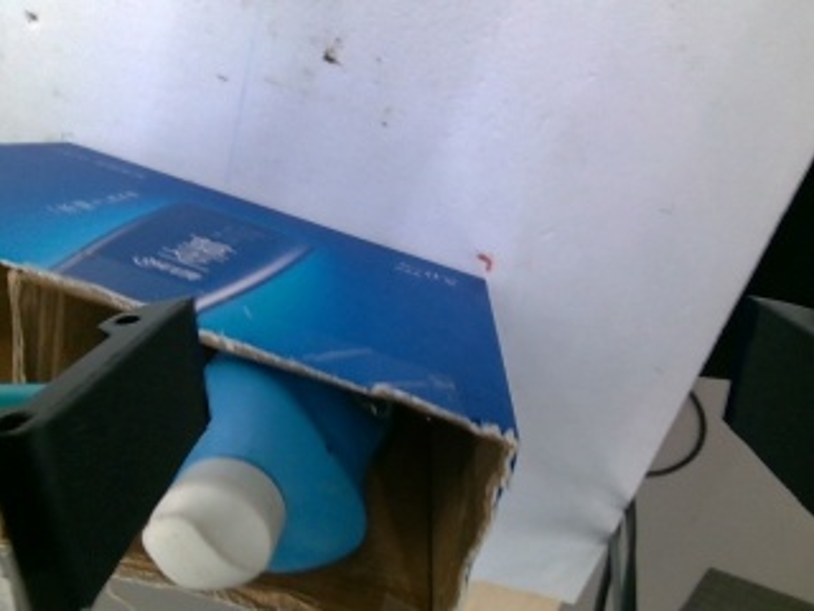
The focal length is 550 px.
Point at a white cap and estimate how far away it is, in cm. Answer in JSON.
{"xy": [212, 528], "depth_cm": 14.5}
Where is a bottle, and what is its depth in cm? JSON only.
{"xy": [260, 505], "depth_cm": 15.0}
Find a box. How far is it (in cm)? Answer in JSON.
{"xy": [82, 235], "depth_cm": 18.6}
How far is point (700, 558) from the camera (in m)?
1.264
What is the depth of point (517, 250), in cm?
31.3
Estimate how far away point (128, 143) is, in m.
0.301
